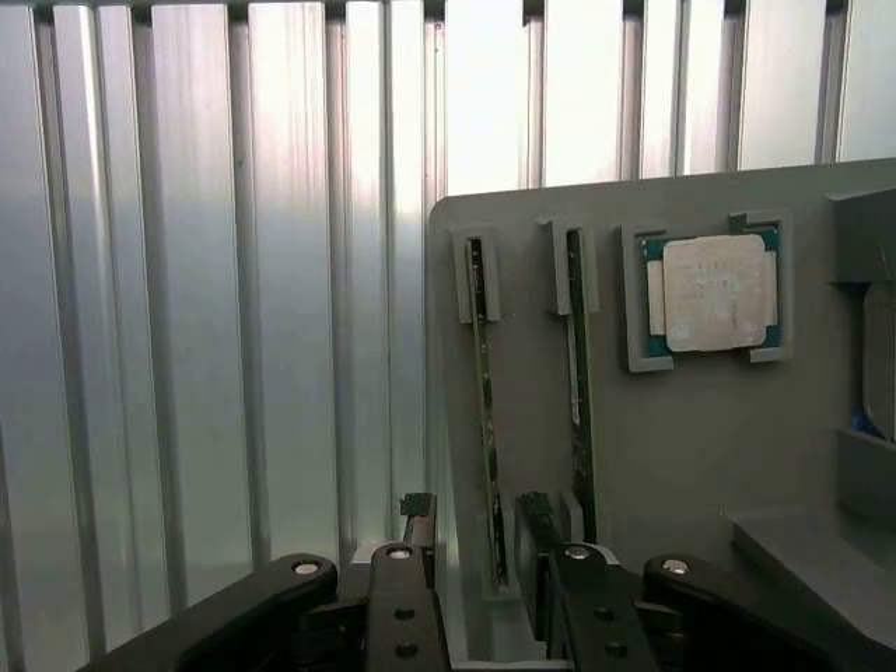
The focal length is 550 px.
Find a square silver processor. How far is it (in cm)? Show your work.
Location: (717, 293)
Edge pixels: (715, 237), (720, 349)
Apparent span = √((720 - 715)² + (349 - 237)²) = 112 px
Physical span ≈ 4.3 cm
Distance from the camera = focal length · physical span / apparent span = 550 · 4.3 / 112 = 21.1 cm
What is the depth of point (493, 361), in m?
0.225
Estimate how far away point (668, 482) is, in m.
0.230
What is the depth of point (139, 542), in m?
0.249
